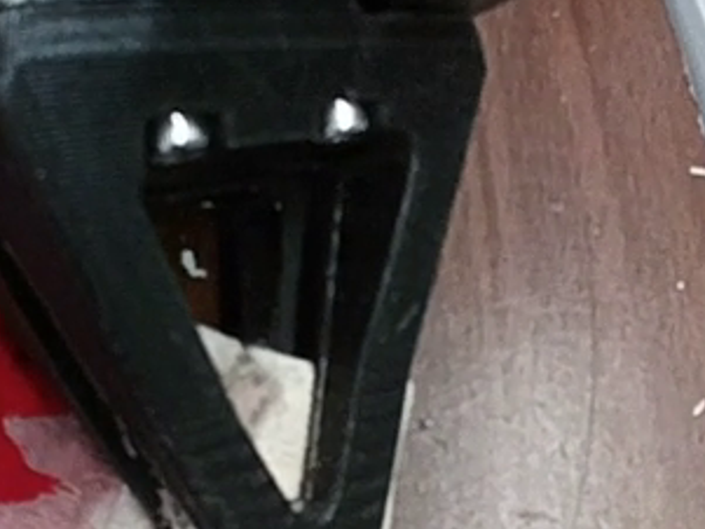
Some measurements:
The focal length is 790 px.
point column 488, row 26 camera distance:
18.2 cm
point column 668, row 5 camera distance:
19.8 cm
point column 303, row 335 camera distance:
10.0 cm
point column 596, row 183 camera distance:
16.0 cm
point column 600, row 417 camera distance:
13.3 cm
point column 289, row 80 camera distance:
8.1 cm
